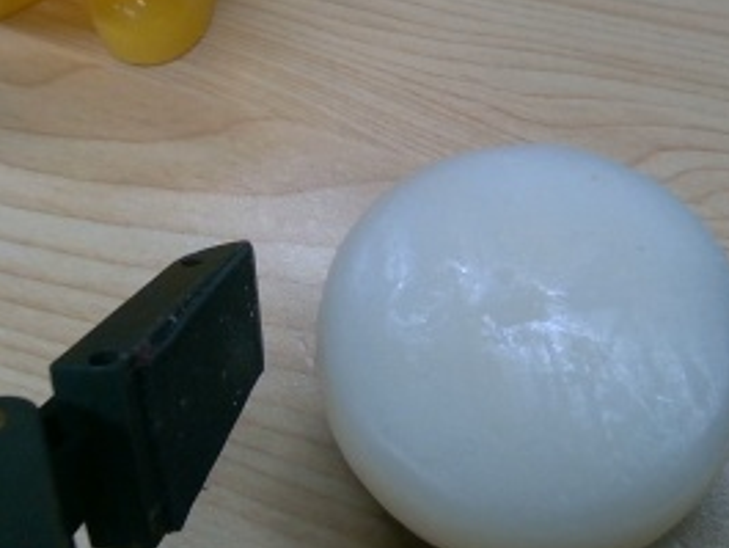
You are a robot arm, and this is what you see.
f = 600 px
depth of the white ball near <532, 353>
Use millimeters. 80
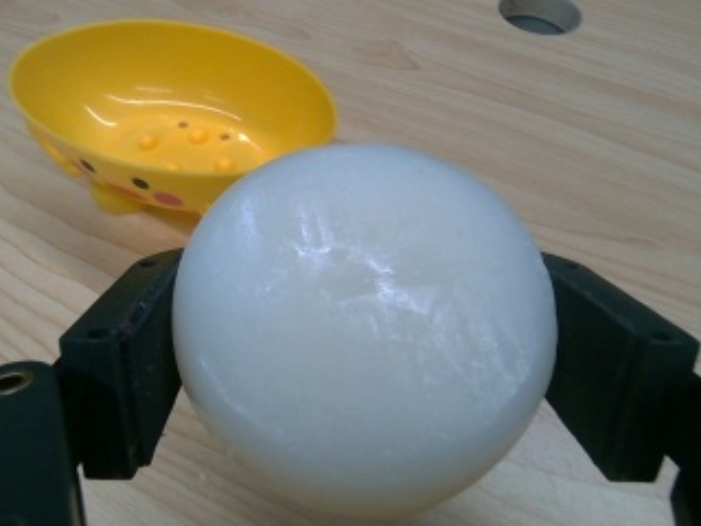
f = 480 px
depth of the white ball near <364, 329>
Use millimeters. 70
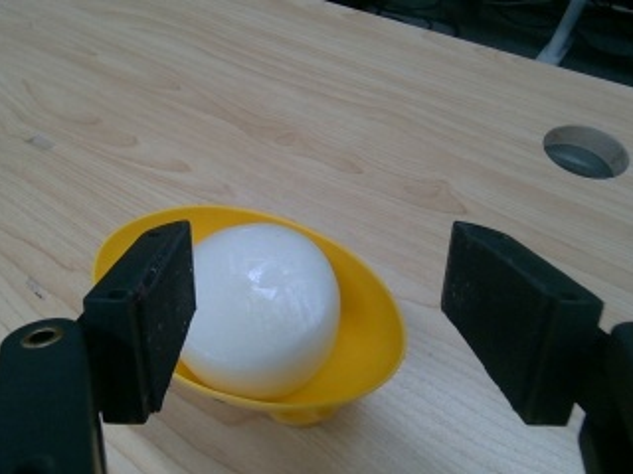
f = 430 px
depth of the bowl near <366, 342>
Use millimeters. 163
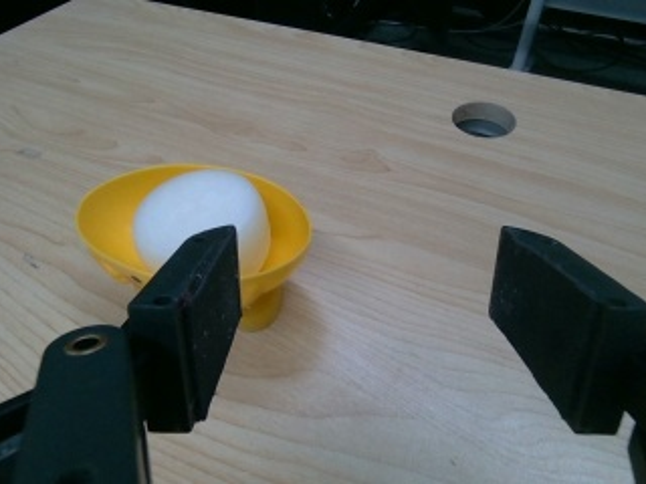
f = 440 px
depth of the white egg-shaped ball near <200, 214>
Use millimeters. 207
